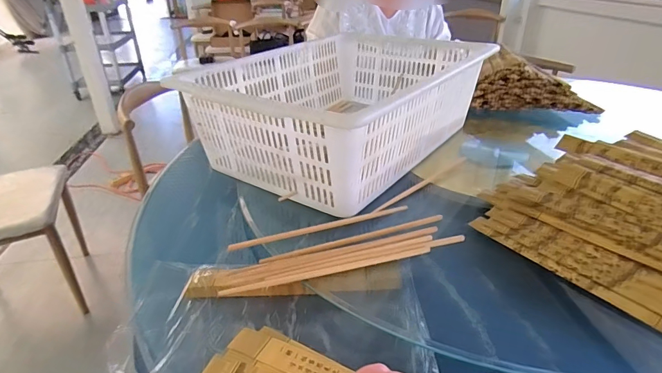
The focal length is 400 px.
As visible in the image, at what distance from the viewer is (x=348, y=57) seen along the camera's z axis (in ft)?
2.914

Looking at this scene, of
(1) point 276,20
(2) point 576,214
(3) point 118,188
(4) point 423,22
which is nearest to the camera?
(2) point 576,214

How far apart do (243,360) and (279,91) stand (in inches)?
21.01

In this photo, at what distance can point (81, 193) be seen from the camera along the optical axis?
184.0 centimetres

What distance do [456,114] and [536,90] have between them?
0.764 ft

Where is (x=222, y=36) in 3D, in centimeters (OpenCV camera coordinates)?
(-66.9, -92.7, 244.4)

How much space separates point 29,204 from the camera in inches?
46.71

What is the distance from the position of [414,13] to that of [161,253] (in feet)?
3.260

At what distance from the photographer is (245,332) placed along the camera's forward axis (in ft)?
1.422

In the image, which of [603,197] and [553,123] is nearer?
[603,197]

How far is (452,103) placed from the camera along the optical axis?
679mm

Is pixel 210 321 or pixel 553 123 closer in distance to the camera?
pixel 210 321

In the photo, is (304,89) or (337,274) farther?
(304,89)

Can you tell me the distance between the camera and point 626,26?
1705 millimetres

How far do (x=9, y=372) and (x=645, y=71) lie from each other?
8.412 feet

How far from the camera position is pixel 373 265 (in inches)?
18.98

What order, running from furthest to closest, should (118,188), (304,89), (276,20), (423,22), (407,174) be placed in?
(276,20) → (118,188) → (423,22) → (304,89) → (407,174)

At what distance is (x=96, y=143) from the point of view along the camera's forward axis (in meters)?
2.193

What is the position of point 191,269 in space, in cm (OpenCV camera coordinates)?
(-18.2, 10.8, 51.4)

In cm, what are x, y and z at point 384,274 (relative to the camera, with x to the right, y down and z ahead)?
(6.5, 10.6, 47.6)

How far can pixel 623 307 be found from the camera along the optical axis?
39.9 cm

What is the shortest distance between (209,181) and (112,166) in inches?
63.35

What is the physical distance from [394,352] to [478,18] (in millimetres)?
2164
